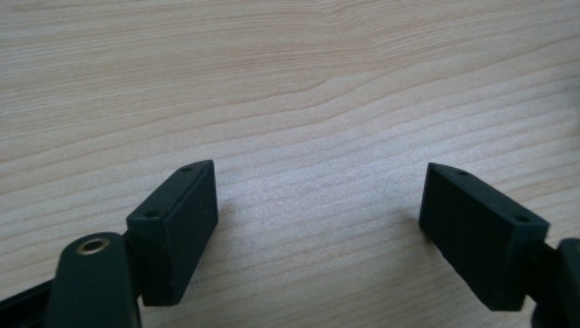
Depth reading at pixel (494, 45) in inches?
6.0 in
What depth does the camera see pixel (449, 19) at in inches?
6.3 in
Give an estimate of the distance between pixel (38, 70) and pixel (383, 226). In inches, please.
6.7 in
